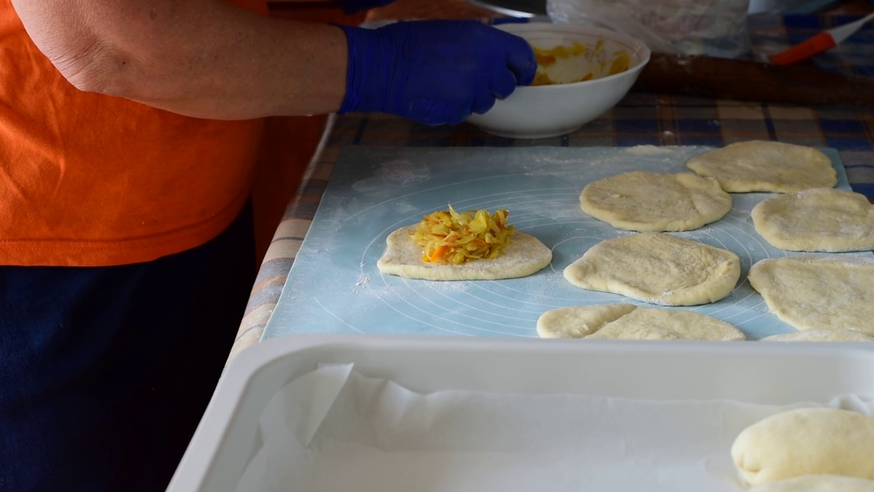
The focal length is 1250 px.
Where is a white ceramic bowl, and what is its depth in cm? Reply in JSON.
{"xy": [565, 96], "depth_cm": 107.6}
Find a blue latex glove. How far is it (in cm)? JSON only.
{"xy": [434, 69], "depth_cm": 101.9}
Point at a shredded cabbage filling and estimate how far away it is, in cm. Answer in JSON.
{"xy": [462, 236], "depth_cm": 93.7}
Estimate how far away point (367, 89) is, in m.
1.008
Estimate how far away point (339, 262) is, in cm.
94.7
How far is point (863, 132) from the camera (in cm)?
112.9
